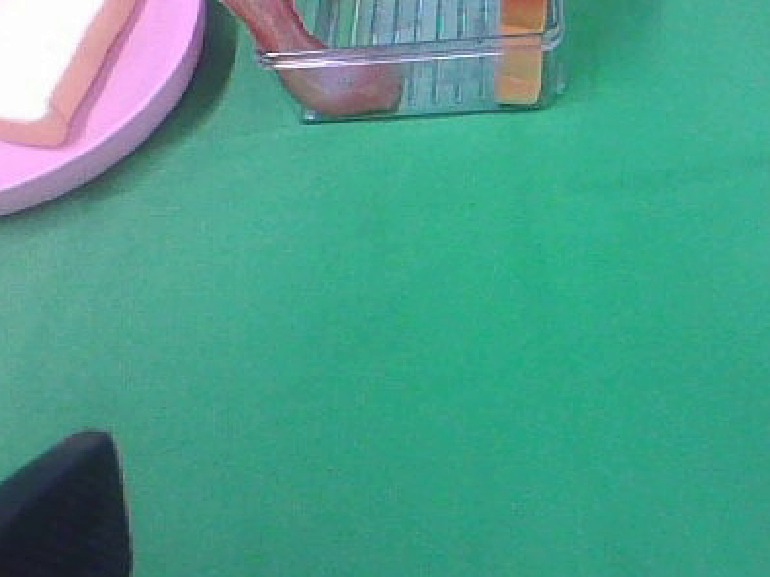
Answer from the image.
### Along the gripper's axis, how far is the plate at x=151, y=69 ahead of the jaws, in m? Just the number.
0.363

